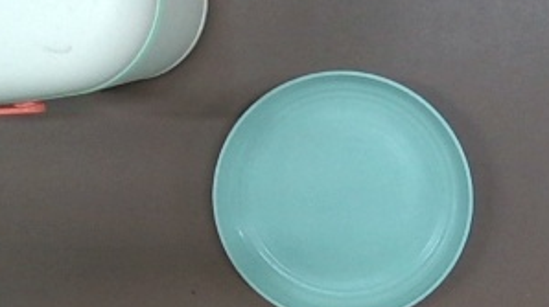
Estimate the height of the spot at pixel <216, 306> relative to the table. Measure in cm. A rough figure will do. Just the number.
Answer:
0
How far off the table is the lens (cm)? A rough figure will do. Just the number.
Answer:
55
